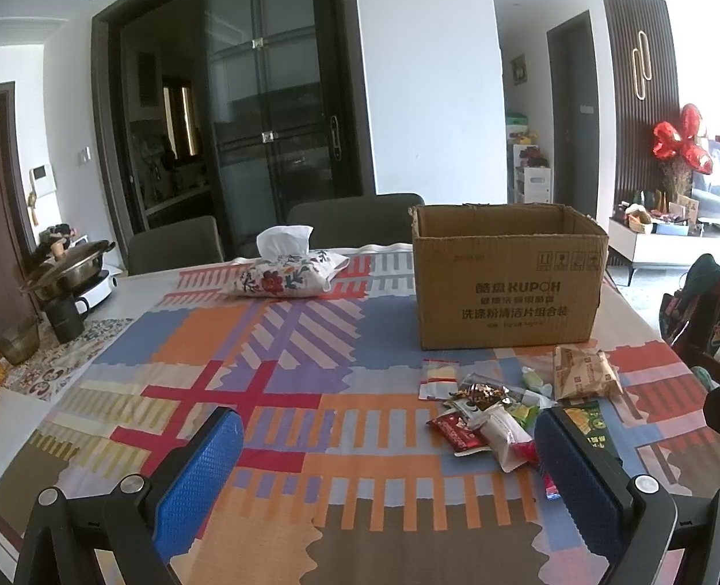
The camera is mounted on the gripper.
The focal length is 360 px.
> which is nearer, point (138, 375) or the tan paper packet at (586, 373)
The tan paper packet at (586, 373) is nearer.
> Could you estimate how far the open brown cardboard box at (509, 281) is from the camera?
That's 36.9 centimetres.
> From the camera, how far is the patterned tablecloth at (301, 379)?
It's roughly 41.5 centimetres from the lens.
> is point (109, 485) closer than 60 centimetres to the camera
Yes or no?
Yes
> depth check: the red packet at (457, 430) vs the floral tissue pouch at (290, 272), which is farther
The floral tissue pouch.
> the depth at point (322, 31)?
I'd say 130.0 centimetres.
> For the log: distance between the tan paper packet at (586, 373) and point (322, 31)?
roughly 167.6 centimetres
